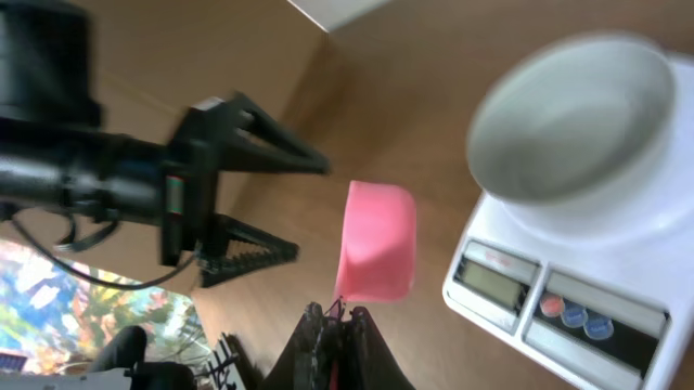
(1) Seen from the camera, which is farther off, pixel (x=88, y=325) or pixel (x=563, y=26)?
Solution: Pixel (x=88, y=325)
(2) Distance of pixel (x=563, y=26) relative to pixel (x=67, y=317)? Round it.
Solution: 2.64 meters
(3) I need to know: is pixel (x=491, y=228) over 0.6 meters from the camera?
Solution: No
(4) Depth of pixel (x=67, y=317) from the viewer? Round it.
Solution: 2.03 meters
(5) How far away does pixel (x=296, y=141) sit from the point where this was shot? Round it.
Solution: 0.24 meters
(6) Say whether pixel (x=670, y=293) sits closer to the lens than pixel (x=451, y=57) does.
Solution: Yes
